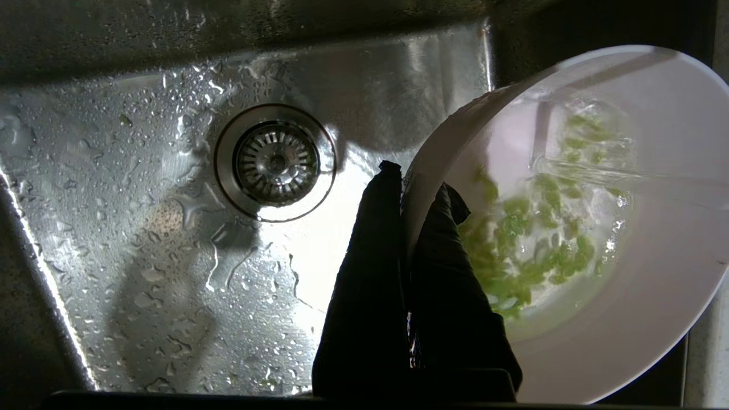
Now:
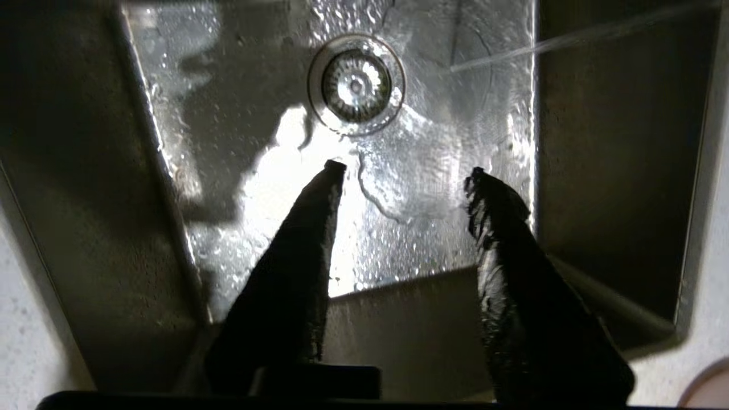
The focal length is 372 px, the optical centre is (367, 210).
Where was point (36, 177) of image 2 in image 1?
out of view
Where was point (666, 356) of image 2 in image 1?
out of view
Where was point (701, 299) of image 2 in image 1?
out of view
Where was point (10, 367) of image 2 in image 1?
out of view
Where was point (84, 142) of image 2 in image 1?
out of view
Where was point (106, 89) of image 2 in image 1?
out of view
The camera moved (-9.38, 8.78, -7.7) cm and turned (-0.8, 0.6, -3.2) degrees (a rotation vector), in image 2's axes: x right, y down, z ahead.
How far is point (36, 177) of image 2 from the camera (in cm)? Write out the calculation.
In image 1: out of view, so can't triangulate
Estimated depth: about 23.9 cm
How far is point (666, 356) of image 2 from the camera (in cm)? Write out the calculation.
In image 1: out of view, so can't triangulate
Estimated depth: about 38.4 cm
